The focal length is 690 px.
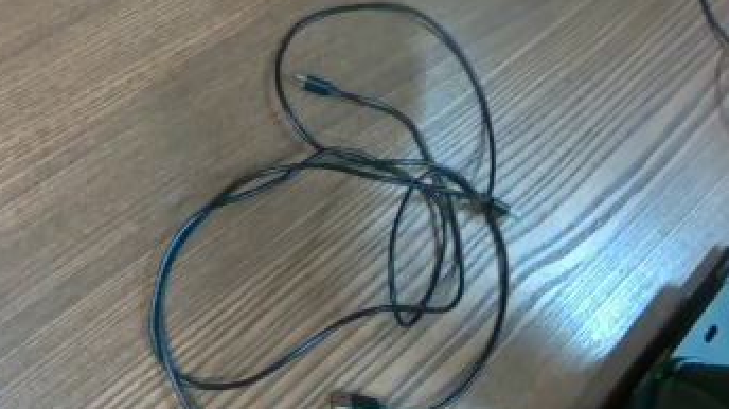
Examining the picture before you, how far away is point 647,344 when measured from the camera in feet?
1.681

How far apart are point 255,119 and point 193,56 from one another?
0.177 ft

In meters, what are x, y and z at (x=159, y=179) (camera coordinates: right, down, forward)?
(-0.119, -0.015, 0.391)

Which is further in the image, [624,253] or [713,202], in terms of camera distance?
[713,202]

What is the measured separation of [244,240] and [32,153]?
128 mm

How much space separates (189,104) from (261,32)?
0.226ft

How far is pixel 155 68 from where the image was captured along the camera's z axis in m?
0.401

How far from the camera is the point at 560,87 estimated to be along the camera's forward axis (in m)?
0.522

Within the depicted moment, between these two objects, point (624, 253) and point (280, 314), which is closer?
point (280, 314)

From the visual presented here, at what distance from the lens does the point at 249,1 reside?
432mm

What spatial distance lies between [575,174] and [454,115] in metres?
0.106

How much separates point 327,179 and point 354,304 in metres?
0.079

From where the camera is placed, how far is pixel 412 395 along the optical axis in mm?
432

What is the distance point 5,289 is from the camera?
0.350m

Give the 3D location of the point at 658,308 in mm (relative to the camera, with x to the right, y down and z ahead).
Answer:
(216, 76, 523)

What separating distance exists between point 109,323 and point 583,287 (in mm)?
321

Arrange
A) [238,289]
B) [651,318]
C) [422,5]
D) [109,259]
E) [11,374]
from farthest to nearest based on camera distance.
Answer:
[651,318] → [422,5] → [238,289] → [109,259] → [11,374]

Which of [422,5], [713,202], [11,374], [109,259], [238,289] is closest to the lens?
[11,374]

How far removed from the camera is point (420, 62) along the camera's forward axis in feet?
1.563

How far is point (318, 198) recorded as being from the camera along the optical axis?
429 mm

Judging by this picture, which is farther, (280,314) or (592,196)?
(592,196)

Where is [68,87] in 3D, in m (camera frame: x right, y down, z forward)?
(-0.169, -0.066, 0.378)

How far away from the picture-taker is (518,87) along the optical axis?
1.661 ft
